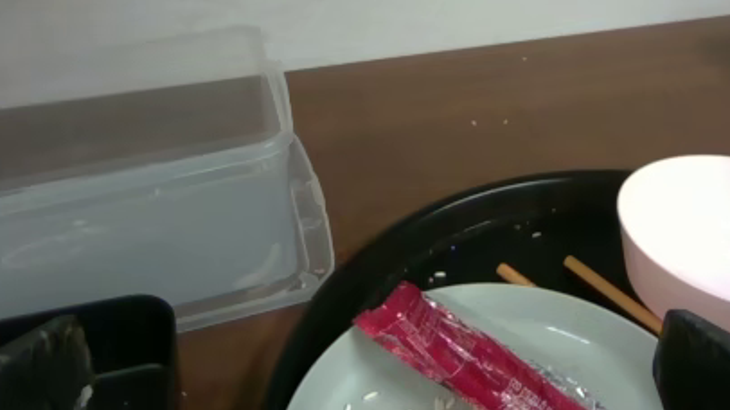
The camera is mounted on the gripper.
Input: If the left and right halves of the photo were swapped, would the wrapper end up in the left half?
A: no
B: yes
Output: B
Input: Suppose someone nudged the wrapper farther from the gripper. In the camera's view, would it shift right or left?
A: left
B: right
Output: B
